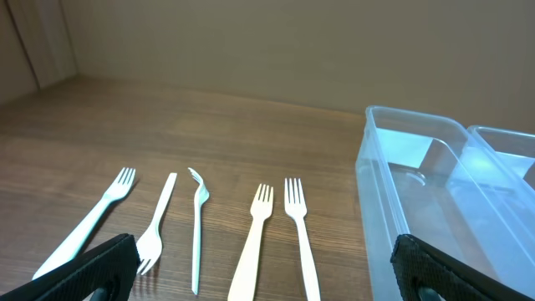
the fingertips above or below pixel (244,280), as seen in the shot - Above.
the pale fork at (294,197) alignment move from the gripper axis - Right 3.5cm, down 14.2cm.
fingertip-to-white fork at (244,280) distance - 18.6cm.
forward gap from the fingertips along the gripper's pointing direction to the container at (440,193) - 26.1cm.
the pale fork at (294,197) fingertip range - 27.0cm.
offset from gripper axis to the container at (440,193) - Right 25.6cm, down 16.0cm.
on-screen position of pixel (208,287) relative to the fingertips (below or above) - Below.
